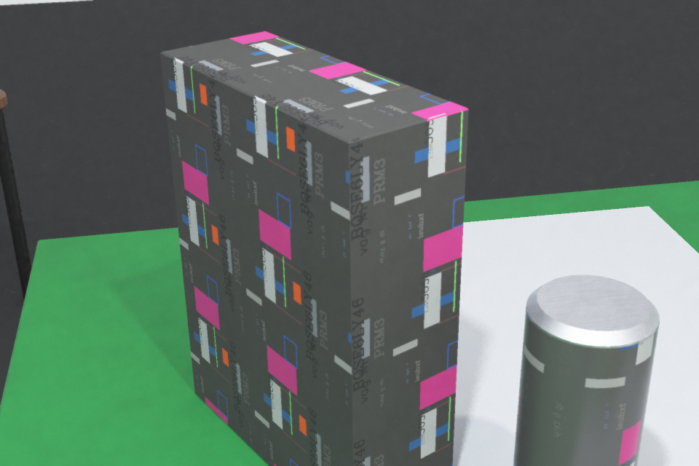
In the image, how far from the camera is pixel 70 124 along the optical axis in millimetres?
3081

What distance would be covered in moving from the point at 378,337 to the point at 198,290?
142mm

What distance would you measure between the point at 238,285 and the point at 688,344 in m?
0.299

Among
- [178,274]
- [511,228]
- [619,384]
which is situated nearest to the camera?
[619,384]

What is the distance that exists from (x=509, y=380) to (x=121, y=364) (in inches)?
9.28

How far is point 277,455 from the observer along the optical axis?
19.50 inches

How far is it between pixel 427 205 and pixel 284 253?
7.0 cm

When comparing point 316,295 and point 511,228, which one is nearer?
point 316,295

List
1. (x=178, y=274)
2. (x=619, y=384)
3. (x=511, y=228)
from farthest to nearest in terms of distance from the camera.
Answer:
(x=511, y=228) → (x=178, y=274) → (x=619, y=384)

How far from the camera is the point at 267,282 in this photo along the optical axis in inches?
17.71

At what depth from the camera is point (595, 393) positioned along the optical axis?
38.2 cm

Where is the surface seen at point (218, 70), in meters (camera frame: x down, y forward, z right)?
(-0.074, 0.444, -0.060)

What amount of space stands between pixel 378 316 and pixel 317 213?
5.1 centimetres

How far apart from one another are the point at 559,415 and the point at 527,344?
31 mm

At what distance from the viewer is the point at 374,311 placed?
1.328ft

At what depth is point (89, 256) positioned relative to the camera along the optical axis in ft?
2.368

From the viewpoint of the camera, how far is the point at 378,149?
0.374 m

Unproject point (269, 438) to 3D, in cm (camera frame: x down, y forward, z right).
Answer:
(10.6, 49.7, -4.1)

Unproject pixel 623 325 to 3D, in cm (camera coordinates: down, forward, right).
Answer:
(3.6, 37.7, 10.7)

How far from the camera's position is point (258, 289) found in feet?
1.507

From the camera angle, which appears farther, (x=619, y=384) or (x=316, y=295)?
(x=316, y=295)

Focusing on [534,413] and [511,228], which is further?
[511,228]

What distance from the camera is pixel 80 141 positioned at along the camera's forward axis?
294.3 cm
